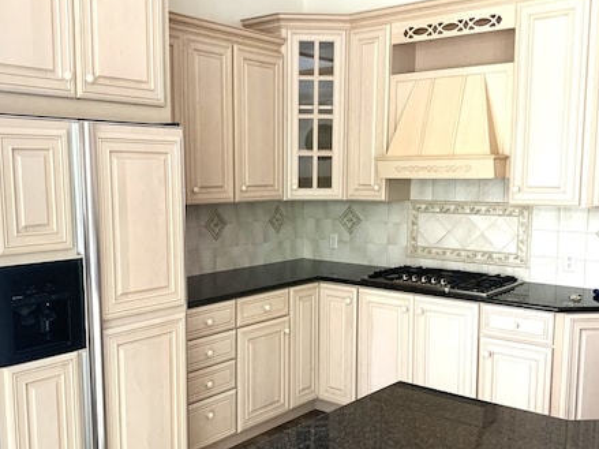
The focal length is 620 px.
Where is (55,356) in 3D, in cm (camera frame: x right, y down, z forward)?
(-94, 51, 232)

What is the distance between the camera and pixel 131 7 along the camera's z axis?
262cm

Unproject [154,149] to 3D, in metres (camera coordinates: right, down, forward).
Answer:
(-0.62, -0.32, 2.63)

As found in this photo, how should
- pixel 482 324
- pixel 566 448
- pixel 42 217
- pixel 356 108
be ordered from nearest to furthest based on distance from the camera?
pixel 566 448
pixel 42 217
pixel 482 324
pixel 356 108

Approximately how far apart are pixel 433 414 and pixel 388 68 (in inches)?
103

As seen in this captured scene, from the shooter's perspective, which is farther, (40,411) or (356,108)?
(356,108)

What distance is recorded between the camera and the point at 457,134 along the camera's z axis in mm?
3490

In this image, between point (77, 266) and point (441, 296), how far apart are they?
194cm

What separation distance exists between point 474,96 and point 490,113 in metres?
0.13

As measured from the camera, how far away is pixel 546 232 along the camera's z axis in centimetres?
359

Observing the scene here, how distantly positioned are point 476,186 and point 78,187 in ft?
7.96

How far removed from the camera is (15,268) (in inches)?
86.0

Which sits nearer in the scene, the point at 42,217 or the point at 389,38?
the point at 42,217

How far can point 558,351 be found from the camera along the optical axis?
303 cm

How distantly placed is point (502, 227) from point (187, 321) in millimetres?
1962

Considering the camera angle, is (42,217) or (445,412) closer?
(445,412)

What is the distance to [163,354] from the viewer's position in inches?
107

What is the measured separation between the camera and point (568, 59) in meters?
3.17

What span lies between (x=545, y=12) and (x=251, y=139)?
170 centimetres

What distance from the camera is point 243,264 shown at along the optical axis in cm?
411

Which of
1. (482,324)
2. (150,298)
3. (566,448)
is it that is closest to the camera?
(566,448)

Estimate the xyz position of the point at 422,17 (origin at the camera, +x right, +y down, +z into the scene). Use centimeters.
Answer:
(71, -119, 364)

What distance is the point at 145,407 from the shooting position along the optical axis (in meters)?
2.66
